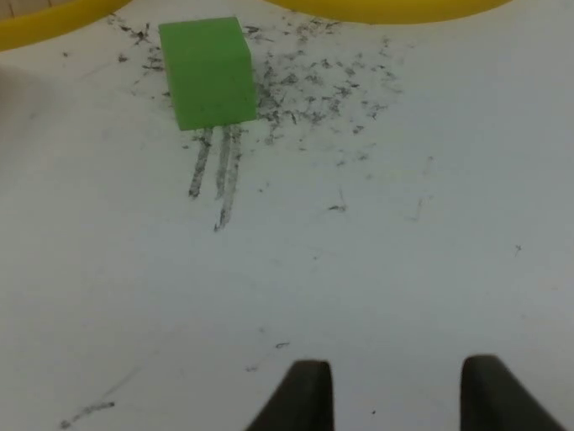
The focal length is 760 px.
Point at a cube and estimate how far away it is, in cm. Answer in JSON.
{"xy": [205, 49], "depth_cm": 32.6}
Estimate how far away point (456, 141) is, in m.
0.346
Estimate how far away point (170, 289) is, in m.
0.274
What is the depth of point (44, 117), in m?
0.343
